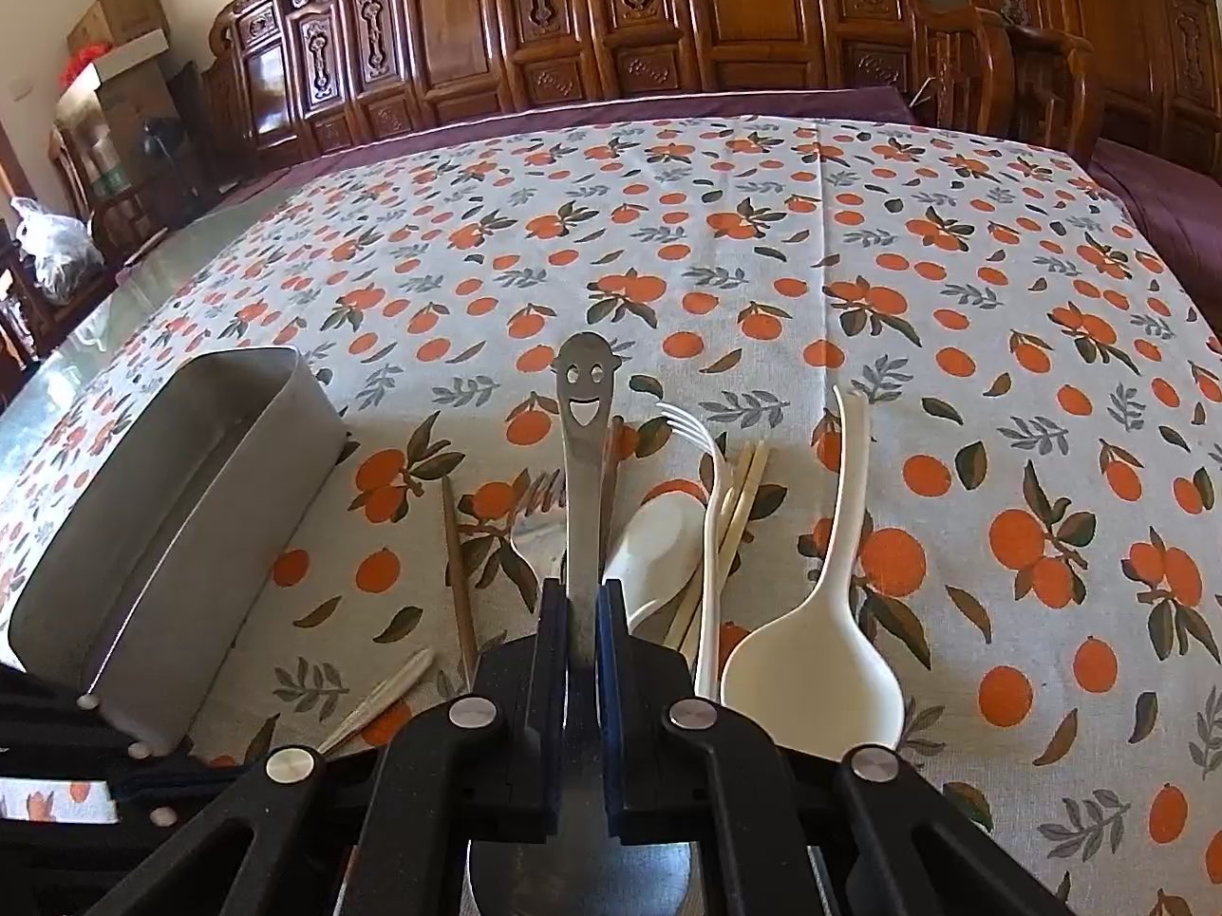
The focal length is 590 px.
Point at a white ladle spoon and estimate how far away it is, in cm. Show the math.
Location: (655, 553)
Edge pixels: (619, 539), (689, 579)
Apparent span = √((689 - 619)² + (579 - 539)²) = 81 px
True span ≈ 2.7 cm
Distance = focal length · true span / apparent span = 590 · 2.7 / 81 = 19.7 cm
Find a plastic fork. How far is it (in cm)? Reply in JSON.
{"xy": [707, 665], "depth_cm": 16.3}
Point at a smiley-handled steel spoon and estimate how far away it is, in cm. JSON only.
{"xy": [575, 905], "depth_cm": 8.2}
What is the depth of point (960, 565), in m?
0.173
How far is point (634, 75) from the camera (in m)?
1.058
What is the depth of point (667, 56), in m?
1.008
